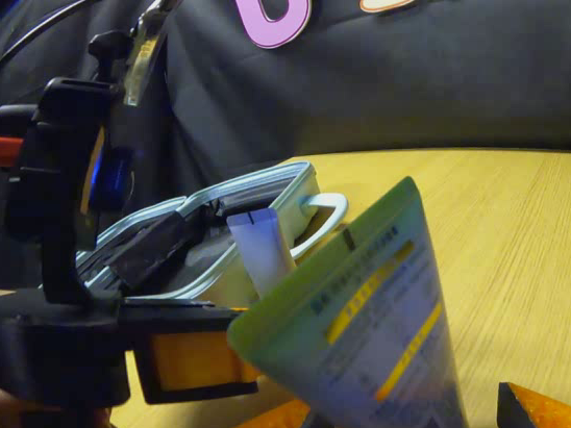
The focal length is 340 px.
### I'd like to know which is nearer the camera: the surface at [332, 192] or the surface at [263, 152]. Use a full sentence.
Between the surface at [332, 192] and the surface at [263, 152], the one more in the foreground is the surface at [332, 192].

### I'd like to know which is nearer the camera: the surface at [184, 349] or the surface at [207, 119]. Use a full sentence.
Between the surface at [184, 349] and the surface at [207, 119], the one more in the foreground is the surface at [184, 349].

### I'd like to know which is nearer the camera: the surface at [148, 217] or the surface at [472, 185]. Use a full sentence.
Between the surface at [148, 217] and the surface at [472, 185], the one more in the foreground is the surface at [472, 185].

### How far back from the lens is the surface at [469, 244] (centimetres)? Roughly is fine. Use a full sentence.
The surface at [469, 244] lies at roughly 30 centimetres from the camera.

